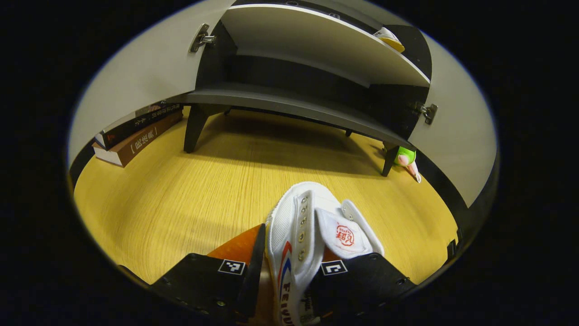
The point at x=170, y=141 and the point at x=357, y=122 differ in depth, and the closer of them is the point at x=357, y=122.
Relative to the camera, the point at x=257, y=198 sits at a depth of 19.6 centimetres.
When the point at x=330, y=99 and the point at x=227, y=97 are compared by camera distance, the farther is the point at x=330, y=99.
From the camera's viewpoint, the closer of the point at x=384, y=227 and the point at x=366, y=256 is the point at x=366, y=256.
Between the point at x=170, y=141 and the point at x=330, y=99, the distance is 48.7 centimetres.
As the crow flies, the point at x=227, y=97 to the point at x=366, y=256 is 22.7 centimetres.
